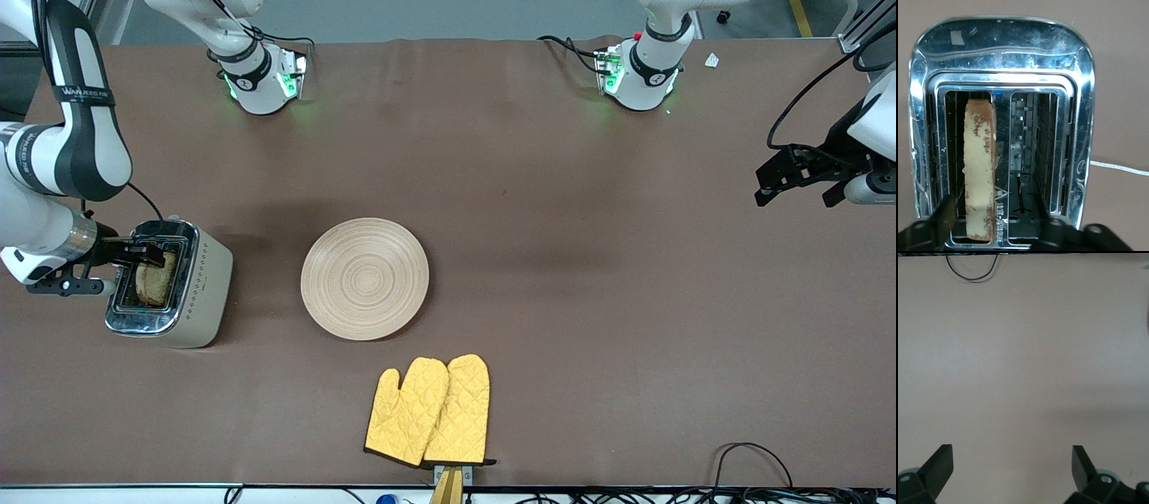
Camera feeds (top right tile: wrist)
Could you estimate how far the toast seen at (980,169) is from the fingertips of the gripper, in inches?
Estimated at 2.0 in.
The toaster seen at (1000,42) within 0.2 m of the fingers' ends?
Yes
